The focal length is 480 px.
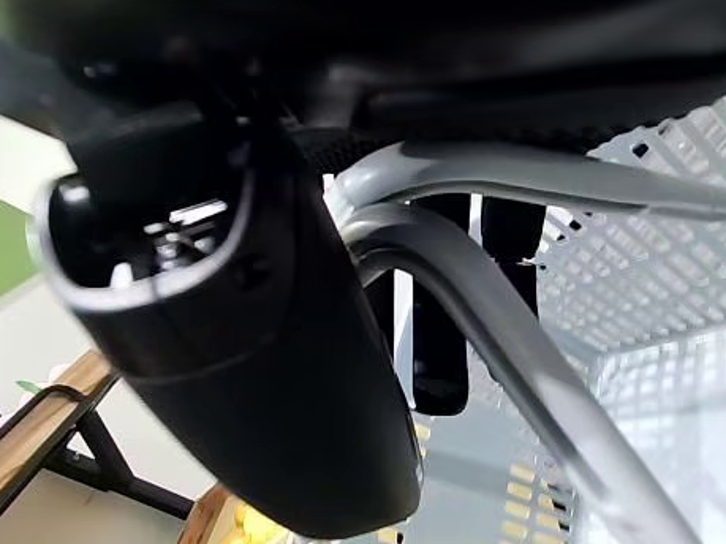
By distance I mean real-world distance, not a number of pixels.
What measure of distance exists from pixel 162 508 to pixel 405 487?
4.214 ft

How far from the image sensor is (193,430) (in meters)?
0.063

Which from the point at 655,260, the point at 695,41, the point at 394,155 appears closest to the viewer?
the point at 695,41

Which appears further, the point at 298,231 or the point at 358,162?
the point at 358,162

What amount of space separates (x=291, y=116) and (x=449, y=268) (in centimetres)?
3.4

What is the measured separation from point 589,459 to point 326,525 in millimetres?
47

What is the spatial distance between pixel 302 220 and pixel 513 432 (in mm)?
312

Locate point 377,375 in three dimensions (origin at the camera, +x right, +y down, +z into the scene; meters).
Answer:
(0.002, 0.015, 0.069)

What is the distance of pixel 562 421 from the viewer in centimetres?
7.7

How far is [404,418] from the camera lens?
7.8 centimetres

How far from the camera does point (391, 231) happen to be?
7.8 cm

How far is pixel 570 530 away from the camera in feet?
1.011

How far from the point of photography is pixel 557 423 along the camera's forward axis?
0.077 meters

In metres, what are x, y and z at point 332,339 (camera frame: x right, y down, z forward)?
(-0.004, 0.009, 0.061)

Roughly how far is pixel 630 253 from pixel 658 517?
284 millimetres

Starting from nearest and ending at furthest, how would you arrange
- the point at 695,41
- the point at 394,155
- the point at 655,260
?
the point at 695,41 → the point at 394,155 → the point at 655,260

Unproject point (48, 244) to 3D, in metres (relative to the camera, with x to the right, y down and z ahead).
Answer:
(-0.037, -0.003, 0.060)

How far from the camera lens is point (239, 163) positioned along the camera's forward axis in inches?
2.27

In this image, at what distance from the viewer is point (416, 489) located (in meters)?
0.090

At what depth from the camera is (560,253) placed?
0.335 meters
